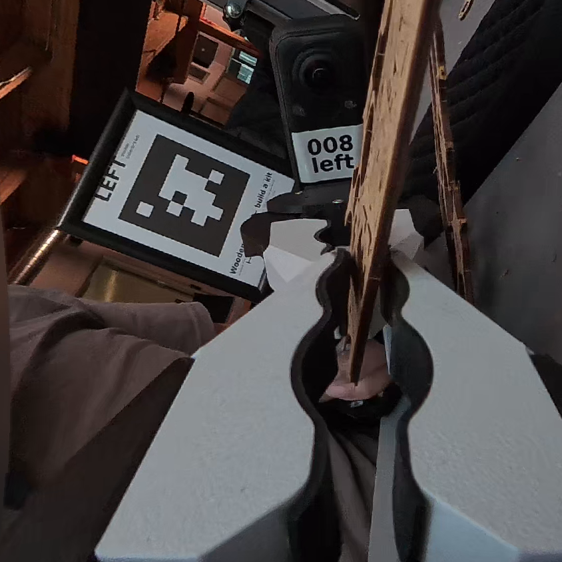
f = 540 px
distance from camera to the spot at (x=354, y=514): 28.6 cm.
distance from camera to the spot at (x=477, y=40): 32.4 cm.
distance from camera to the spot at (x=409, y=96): 9.2 cm.
